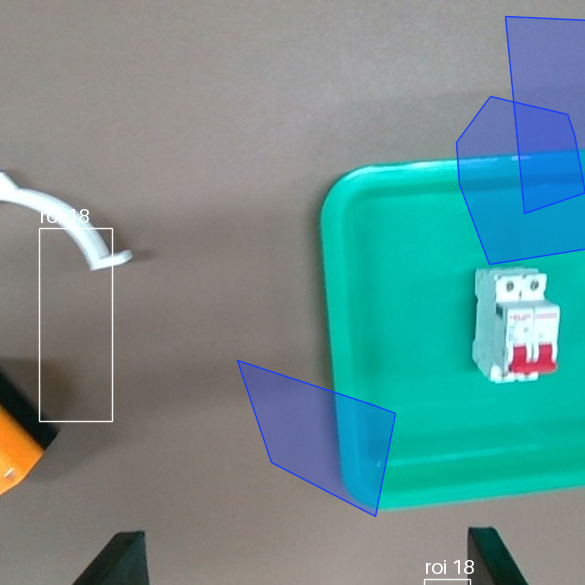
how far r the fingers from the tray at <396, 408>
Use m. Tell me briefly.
The gap is 0.277 metres.
